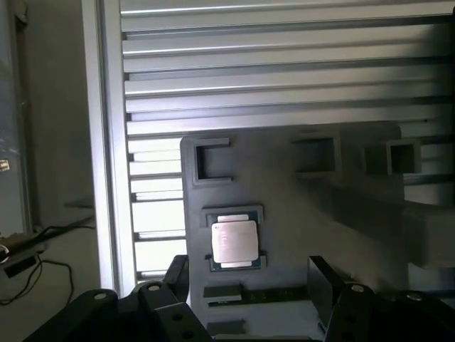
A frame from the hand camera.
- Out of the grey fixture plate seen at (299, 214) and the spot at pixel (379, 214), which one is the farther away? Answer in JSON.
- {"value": "grey fixture plate seen at (299, 214)"}
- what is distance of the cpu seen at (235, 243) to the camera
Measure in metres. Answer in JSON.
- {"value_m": 0.254}
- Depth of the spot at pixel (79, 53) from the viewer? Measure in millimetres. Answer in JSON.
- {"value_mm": 1078}
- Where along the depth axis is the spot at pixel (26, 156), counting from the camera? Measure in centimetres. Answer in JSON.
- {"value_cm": 101.4}
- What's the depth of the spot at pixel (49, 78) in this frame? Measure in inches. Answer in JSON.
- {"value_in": 42.5}
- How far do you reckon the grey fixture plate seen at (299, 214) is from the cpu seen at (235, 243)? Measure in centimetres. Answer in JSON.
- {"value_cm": 6.8}
